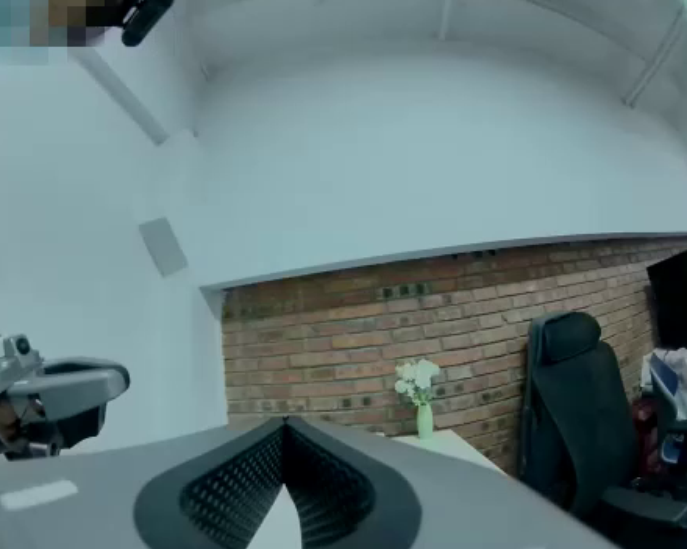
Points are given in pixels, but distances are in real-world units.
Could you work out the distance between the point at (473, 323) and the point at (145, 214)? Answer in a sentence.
I'd say 1367 millimetres.
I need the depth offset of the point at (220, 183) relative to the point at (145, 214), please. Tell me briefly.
About 259 millimetres further away.
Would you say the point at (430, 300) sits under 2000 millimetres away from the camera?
yes
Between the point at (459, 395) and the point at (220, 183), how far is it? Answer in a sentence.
It's about 1349 millimetres.
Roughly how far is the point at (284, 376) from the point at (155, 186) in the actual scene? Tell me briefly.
About 974 millimetres.
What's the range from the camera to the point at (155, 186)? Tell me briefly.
769 millimetres.
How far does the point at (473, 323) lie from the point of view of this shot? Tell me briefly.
Roughly 919 millimetres from the viewpoint.
